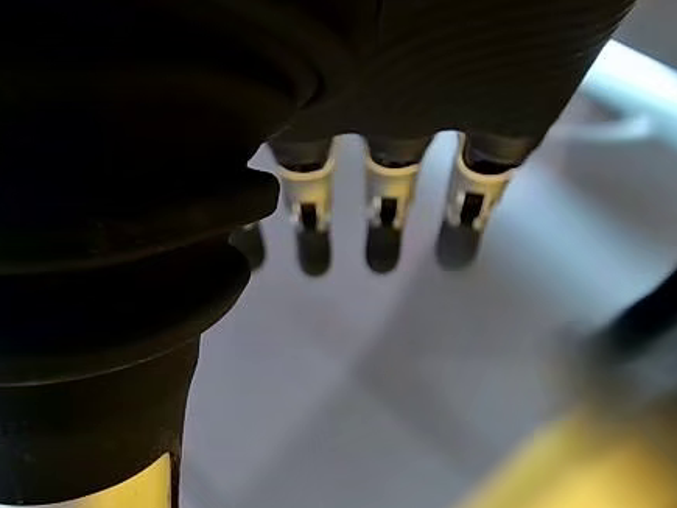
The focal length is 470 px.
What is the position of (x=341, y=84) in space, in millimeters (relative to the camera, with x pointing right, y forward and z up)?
(0, 72, 24)

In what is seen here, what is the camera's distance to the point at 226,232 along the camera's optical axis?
6.5 cm

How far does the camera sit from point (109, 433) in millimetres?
65

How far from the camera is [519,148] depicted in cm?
11.1

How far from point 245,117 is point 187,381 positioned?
4.3 centimetres

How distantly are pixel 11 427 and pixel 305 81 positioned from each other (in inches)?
2.35

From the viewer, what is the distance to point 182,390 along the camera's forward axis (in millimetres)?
73

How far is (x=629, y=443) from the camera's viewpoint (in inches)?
5.36

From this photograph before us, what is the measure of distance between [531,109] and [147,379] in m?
0.075

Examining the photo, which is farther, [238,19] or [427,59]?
[427,59]

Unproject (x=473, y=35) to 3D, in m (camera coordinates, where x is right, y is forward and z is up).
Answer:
(0.018, 0.068, 0.029)

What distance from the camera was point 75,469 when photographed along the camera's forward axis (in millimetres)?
64

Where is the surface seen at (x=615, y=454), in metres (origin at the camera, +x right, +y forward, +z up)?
(0.082, 0.136, -0.059)

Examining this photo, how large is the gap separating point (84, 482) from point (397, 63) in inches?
3.02

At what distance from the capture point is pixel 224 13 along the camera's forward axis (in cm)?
5.0

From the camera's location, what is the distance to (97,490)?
6.7cm

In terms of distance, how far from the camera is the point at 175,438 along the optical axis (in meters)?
0.076

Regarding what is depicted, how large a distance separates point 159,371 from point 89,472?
0.061ft

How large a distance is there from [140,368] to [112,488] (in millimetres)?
22
